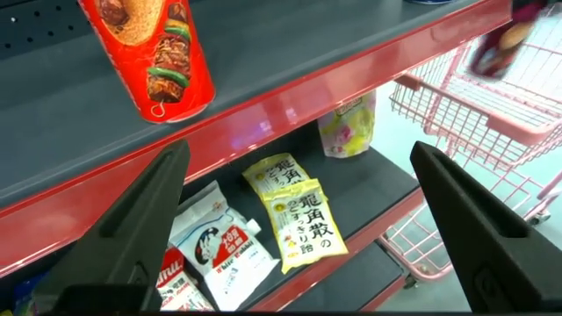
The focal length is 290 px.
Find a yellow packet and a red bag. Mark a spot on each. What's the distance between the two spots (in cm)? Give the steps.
Yellow packet: pixel (305, 228), depth ≈ 59.6 cm
Red bag: pixel (143, 27), depth ≈ 18.0 cm
Gap across the image ≈ 25.7 cm
Depth gap = 59.6 - 18.0 = 41.6 cm
Straight-line distance = sqrt(gap across the image^2 + depth gap^2) = sqrt(25.7^2 + 41.6^2) = 48.9 cm
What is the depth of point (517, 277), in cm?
7.3
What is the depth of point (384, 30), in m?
0.303
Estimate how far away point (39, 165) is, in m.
0.217
